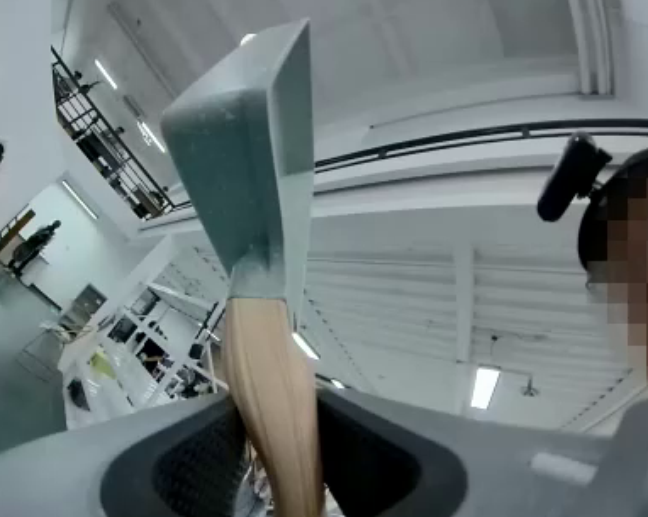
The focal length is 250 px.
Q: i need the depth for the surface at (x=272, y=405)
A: 0.08 metres.
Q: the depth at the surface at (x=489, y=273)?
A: 1.63 metres.
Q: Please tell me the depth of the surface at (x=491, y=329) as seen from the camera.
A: 1.96 metres.
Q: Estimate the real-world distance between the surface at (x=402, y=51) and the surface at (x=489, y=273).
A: 3.13 metres.
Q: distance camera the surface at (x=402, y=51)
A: 2.93 metres.
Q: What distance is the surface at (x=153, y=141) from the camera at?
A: 4.87 metres.
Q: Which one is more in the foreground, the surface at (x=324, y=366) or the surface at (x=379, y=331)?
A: The surface at (x=379, y=331).
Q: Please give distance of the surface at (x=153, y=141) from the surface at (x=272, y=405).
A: 6.78 metres.
